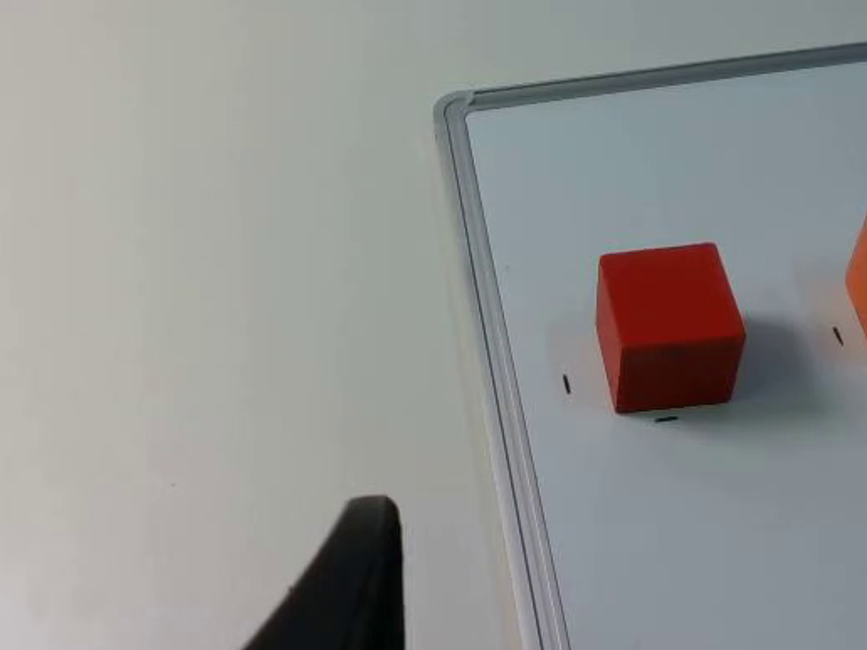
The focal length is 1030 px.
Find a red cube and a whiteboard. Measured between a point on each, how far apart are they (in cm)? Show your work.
Red cube: pixel (667, 318), depth ≈ 40.9 cm
Whiteboard: pixel (795, 519), depth ≈ 40.7 cm
Difference in the image plane ≈ 9.3 cm
Depth difference = 40.9 − 40.7 = 0.2 cm
Distance = √(difference in the image plane² + depth difference²) = √(9.3² + 0.2²) = 9.3 cm
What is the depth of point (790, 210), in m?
0.52
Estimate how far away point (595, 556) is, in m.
0.40
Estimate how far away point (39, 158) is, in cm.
58.3
